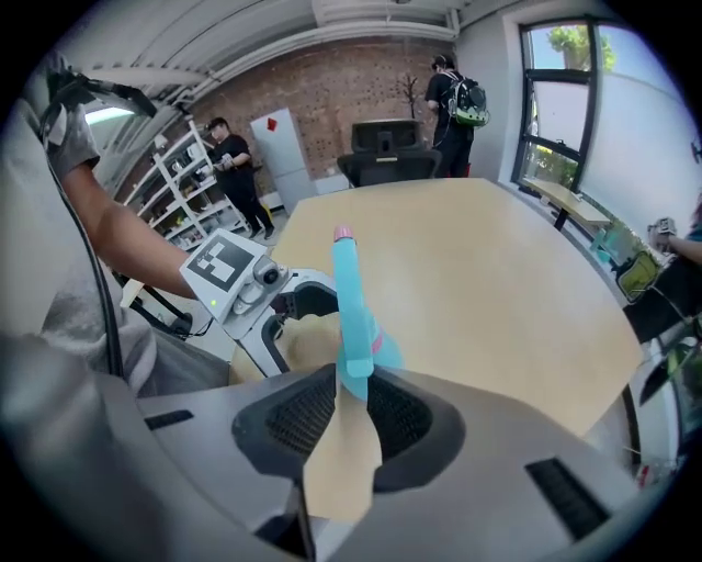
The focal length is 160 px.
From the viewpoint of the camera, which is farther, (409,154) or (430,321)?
(409,154)

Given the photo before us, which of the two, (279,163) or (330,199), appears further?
(279,163)

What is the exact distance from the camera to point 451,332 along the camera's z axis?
0.249 m

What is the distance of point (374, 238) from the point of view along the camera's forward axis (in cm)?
43.3

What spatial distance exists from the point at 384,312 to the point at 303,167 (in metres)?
2.222

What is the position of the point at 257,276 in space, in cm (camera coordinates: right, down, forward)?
(-10.1, -0.9, 16.6)

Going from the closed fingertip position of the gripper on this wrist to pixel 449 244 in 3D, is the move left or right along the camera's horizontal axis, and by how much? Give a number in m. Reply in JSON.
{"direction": "right", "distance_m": 0.258}

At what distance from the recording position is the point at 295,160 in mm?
1701

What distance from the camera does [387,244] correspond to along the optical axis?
1.345 ft

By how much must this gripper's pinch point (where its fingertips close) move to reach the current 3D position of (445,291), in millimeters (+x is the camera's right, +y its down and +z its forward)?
(195, -39, 192)

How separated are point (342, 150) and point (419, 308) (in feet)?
8.795

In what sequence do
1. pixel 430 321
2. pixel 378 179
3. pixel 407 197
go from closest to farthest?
pixel 430 321 → pixel 407 197 → pixel 378 179

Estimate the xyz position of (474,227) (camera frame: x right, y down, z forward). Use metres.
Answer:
(0.365, -0.167, 0.406)

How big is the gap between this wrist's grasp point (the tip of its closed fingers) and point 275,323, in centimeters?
10.7

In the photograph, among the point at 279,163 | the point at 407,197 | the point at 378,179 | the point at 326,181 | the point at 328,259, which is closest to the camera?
the point at 328,259

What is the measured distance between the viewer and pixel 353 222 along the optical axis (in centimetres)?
50.6

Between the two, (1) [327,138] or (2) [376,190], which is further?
(1) [327,138]

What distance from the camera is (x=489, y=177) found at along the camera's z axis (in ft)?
5.231

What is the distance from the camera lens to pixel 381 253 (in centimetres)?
39.3

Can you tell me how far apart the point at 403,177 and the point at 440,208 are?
36.3 centimetres

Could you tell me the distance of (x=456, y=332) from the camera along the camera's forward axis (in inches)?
9.76

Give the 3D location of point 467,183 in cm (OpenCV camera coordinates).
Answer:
(56.5, -48.4, 62.3)

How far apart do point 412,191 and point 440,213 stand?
0.676 feet

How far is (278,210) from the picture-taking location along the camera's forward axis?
262.7 cm

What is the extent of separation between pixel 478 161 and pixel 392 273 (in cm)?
276.1

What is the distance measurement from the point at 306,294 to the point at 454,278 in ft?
0.965
